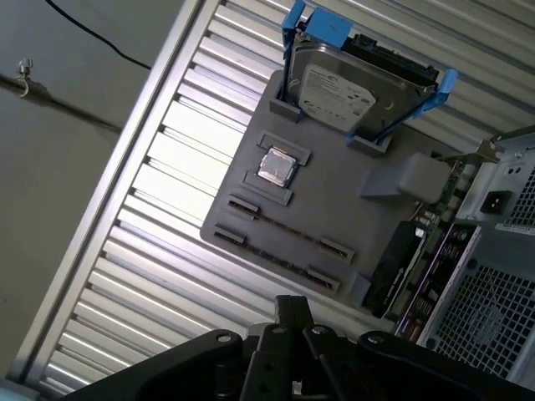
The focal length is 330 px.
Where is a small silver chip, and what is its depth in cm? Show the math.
Pixel: (277, 166)
Edges: (262, 159), (292, 174)
Apparent span = √((292 − 262)² + (174 − 159)²) = 34 px
Real span ≈ 3.5 cm
Depth = focal length × real span / apparent span = 330 × 3.5 / 34 = 34.0 cm
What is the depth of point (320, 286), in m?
0.361
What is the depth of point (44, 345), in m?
0.375
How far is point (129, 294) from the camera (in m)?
0.375
